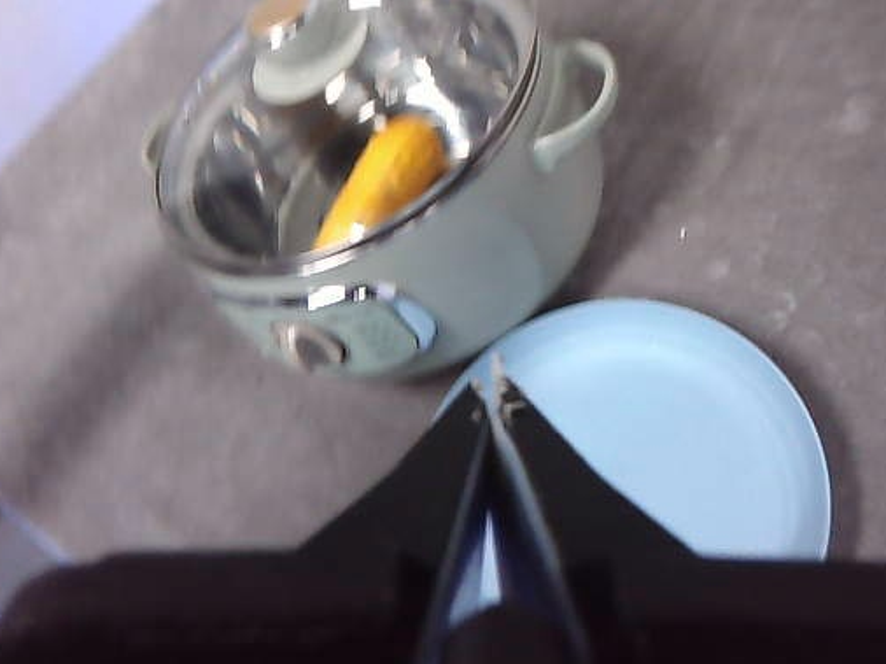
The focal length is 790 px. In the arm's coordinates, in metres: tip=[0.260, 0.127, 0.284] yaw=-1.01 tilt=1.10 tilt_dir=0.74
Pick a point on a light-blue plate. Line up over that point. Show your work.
Light-blue plate: pixel (666, 400)
Where the gripper would land: below the image
Gap right in the image ≈ 0.009 m
Gap up in the image ≈ 0.137 m
Image right, in the arm's axes = (cos(yaw), sin(yaw)) = (cos(-1.01), sin(-1.01)) = (0.532, -0.847)
Image up, in the arm's axes = (-sin(yaw), cos(yaw)) = (0.847, 0.532)
Move = gap right · image right + gap up · image up = 0.009 · (0.532, -0.847) + 0.137 · (0.847, 0.532) = (0.121, 0.065) m
New position = tip + move = (0.260, 0.127) + (0.121, 0.065) = (0.381, 0.192) m
Distance to move = √(0.121² + 0.065²) = 0.137 m
Lined up to begin with (within 0.02 m)? 0.137 ≥ 0.02, so no
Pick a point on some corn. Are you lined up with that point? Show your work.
Corn: pixel (401, 162)
Where the gripper would land: below the image
Gap right in the image ≈ -0.115 m
Gap up in the image ≈ 0.273 m
Image right, in the arm's axes = (cos(yaw), sin(yaw)) = (cos(-1.01), sin(-1.01)) = (0.532, -0.847)
Image up, in the arm's axes = (-sin(yaw), cos(yaw)) = (0.847, 0.532)
Move = gap right · image right + gap up · image up = -0.115 · (0.532, -0.847) + 0.273 · (0.847, 0.532) = (0.170, 0.243) m
New position = tip + move = (0.260, 0.127) + (0.170, 0.243) = (0.430, 0.370) m
Distance to move = √(0.170² + 0.243²) = 0.297 m
Lined up (within 0.02 m)? 0.297 ≥ 0.02, so no
